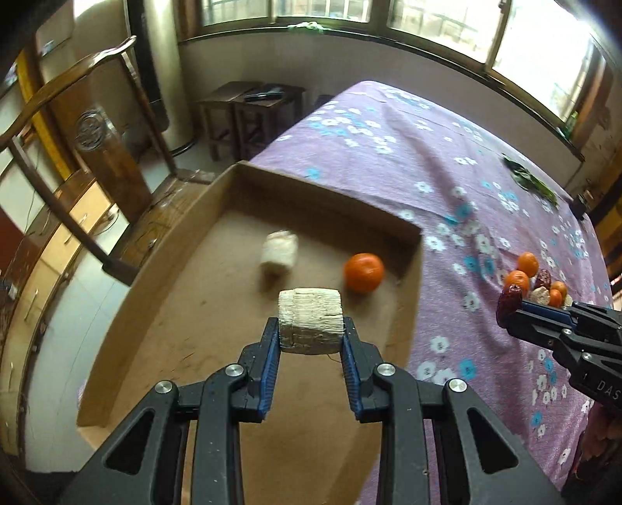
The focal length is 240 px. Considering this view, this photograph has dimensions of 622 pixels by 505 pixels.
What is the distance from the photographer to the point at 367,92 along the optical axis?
458 millimetres

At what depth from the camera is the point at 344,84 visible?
1050 millimetres

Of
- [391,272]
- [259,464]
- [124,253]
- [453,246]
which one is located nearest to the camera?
[259,464]

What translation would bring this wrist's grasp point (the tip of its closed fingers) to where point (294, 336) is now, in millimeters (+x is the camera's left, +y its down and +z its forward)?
(7, -1, -27)

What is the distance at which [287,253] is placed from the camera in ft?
0.622

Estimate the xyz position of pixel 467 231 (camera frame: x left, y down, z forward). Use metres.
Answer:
(-0.197, -0.038, 0.251)

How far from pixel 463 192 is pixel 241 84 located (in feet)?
4.866

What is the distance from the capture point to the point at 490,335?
18.9 cm

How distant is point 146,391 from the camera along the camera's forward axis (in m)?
0.142

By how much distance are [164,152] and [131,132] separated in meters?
1.317

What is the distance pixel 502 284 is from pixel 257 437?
0.307 meters

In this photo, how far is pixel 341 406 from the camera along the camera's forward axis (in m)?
0.156

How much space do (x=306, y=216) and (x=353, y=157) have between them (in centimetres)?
14.4

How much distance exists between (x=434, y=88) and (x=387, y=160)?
3.393 feet

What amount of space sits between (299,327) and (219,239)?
0.151m

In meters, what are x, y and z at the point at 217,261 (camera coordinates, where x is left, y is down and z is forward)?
(0.085, 0.000, 0.207)

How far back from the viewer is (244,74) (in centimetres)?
114.8

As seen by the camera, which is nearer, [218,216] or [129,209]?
[218,216]

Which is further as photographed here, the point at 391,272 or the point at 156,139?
the point at 156,139

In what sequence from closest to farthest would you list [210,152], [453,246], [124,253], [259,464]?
[259,464], [453,246], [124,253], [210,152]

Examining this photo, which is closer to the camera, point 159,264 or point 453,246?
point 159,264

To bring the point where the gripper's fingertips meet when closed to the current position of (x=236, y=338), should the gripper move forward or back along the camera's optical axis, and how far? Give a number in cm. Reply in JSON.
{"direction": "forward", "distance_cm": 4.3}

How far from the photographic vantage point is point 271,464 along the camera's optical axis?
0.126 meters

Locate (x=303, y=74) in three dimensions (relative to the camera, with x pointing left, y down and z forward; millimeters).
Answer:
(39, -1086, 1067)

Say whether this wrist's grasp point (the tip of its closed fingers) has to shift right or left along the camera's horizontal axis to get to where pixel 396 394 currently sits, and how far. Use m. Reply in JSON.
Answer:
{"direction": "right", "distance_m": 0.028}

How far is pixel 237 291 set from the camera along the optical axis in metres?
0.194

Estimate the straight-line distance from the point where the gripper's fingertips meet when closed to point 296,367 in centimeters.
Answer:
5.9
